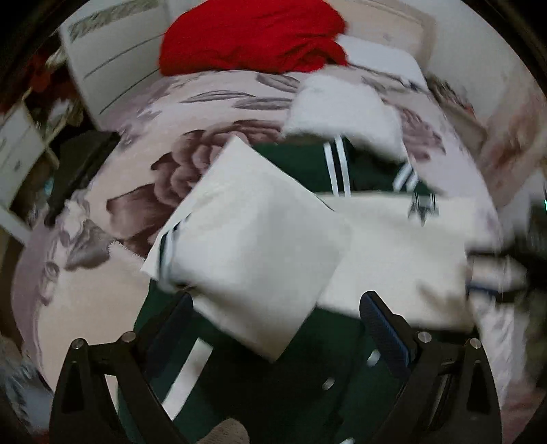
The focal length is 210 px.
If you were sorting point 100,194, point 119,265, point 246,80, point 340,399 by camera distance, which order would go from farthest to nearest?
point 246,80 > point 100,194 > point 119,265 > point 340,399

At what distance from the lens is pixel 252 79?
592mm

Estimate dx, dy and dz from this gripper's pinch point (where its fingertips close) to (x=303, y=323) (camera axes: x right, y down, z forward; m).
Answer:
(0.034, 0.071, 0.098)

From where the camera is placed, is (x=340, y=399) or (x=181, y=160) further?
(x=181, y=160)

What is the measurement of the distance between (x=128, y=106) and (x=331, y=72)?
0.827 meters

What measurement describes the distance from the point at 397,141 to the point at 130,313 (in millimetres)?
551

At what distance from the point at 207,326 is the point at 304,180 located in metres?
0.241

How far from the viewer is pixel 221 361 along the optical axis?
0.208m

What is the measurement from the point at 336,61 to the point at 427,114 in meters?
0.455

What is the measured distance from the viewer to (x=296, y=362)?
20.9cm

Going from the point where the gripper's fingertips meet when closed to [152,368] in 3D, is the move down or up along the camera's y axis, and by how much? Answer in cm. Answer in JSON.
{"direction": "down", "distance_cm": 2.1}

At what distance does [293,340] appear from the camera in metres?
0.221

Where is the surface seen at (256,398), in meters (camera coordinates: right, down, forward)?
(-0.021, 0.190, 0.187)

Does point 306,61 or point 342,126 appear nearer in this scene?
point 342,126

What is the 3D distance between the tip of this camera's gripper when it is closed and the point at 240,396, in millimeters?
170

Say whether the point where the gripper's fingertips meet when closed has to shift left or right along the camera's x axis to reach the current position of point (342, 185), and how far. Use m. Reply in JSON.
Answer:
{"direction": "right", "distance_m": 0.102}

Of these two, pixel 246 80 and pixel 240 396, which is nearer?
pixel 240 396

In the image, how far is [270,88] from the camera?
1.833 ft

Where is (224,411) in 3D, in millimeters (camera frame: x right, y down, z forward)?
(-58, 209, 176)

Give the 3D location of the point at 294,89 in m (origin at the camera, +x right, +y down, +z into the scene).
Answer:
(0.065, -0.461, 0.560)

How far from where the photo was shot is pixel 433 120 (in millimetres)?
580

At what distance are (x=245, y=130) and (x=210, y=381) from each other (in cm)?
47.8

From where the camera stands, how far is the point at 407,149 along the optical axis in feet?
1.475

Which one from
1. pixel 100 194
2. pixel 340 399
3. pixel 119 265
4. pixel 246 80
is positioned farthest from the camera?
pixel 246 80

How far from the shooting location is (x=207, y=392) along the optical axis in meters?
0.188

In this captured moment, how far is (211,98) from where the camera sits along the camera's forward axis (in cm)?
52.0

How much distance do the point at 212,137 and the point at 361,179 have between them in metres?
0.329
